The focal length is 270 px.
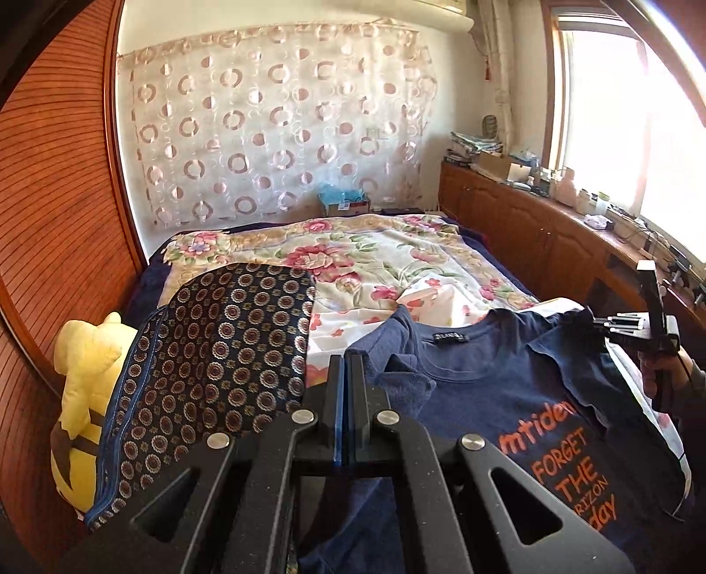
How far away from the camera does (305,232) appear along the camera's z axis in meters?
1.180

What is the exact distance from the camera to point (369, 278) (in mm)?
905

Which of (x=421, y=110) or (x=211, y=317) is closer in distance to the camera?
(x=211, y=317)

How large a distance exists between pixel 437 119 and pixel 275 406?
219.8 cm

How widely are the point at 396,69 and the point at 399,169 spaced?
790 mm

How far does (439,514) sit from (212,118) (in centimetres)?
195.3

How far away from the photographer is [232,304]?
0.235 m

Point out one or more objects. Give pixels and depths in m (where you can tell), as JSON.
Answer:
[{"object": "navy T-shirt", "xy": [507, 379], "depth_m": 0.272}, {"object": "windowsill clutter", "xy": [587, 207]}]

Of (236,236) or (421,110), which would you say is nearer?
(236,236)

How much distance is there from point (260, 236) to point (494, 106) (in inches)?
78.72

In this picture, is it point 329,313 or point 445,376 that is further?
point 329,313

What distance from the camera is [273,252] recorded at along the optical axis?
1.042 metres

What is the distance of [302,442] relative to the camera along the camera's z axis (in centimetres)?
7.0

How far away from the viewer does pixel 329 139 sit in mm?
1630

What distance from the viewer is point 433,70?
4.649 ft

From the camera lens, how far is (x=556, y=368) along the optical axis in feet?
0.885

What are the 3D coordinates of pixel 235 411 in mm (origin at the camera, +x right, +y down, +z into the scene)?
(-81, 84, 176)

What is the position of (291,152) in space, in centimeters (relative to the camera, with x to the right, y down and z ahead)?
(-36.2, -96.5, 162.0)
